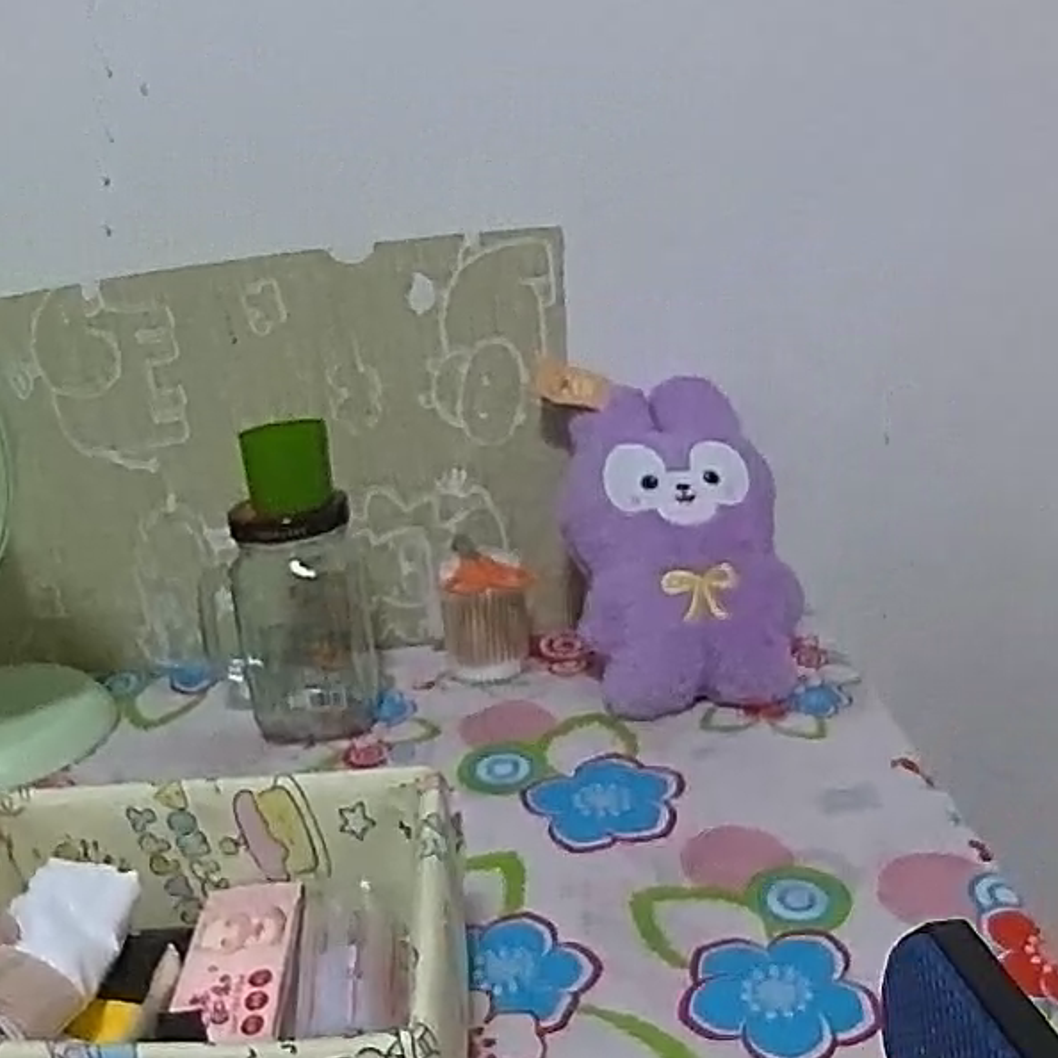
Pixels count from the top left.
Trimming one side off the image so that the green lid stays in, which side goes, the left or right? right
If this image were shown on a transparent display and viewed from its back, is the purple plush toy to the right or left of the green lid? left
